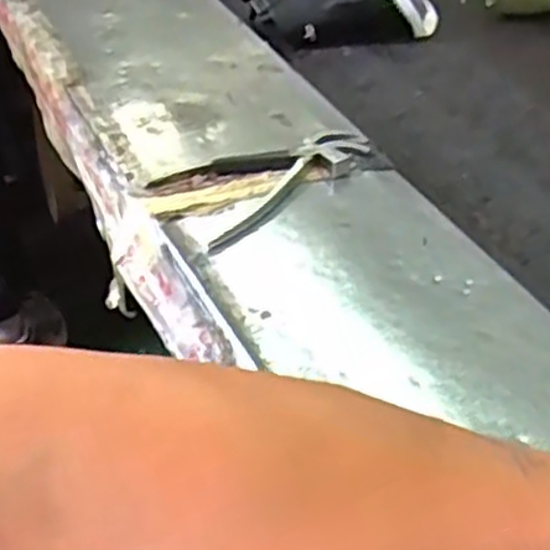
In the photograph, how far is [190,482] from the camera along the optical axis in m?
0.221

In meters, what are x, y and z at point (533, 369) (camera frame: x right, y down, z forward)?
(0.176, 0.065, 0.573)

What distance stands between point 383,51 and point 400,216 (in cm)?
41.8

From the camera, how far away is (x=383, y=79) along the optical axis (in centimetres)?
99.4

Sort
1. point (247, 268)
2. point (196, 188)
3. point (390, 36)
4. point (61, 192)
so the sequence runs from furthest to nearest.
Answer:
point (61, 192) → point (390, 36) → point (196, 188) → point (247, 268)

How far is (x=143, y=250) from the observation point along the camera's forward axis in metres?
0.677

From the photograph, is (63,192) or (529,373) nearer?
(529,373)

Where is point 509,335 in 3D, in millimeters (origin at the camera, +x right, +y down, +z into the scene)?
(164, 43, 592)

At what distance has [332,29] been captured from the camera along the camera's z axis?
3.474 ft

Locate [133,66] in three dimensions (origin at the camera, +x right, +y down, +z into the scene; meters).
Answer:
(-0.144, -0.210, 0.885)

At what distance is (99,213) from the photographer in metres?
0.762

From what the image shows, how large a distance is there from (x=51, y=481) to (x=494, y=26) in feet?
3.495

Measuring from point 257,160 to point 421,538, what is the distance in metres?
0.523

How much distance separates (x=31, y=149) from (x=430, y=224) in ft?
4.256

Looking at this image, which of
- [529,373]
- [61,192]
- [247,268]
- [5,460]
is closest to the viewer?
[5,460]

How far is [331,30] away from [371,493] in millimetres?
885

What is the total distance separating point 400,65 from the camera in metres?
1.034

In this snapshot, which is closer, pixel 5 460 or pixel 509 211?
pixel 5 460

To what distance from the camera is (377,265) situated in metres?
0.647

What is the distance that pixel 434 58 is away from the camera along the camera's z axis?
3.495 feet

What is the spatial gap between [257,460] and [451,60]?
0.904 meters

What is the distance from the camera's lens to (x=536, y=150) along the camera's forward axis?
34.95 inches

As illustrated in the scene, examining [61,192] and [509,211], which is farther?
[61,192]
